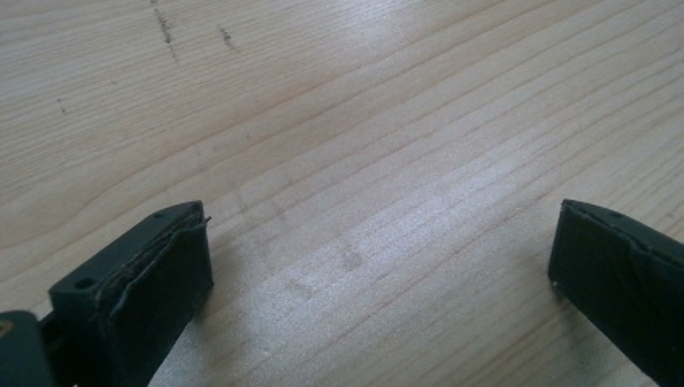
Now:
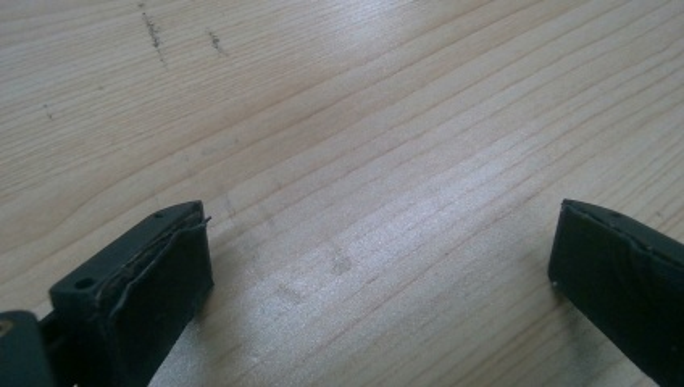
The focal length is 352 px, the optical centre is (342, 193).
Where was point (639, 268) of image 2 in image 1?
on the gripper
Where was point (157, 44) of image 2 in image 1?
[169, 40]
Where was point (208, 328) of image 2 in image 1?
[218, 322]
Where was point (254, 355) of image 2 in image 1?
[265, 349]
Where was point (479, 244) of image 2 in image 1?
[490, 242]
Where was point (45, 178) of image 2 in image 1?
[59, 171]
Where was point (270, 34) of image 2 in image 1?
[281, 31]
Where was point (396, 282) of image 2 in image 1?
[406, 279]
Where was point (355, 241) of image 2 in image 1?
[366, 237]
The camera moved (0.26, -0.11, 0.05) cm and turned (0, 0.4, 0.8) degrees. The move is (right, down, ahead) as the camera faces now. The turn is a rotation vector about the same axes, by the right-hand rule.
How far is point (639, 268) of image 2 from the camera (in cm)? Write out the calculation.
In image 1: it moves with the camera, so can't triangulate
Depth: about 6.0 cm
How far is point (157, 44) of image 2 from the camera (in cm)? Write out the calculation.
In image 1: (169, 40)
Lens distortion: small
Corrected for the turn = (169, 40) rotated by (0, -0.4, -0.8) degrees = (164, 42)
Parallax in x = 164 - 157 = 7 px, too small to triangulate
Depth: about 13.8 cm
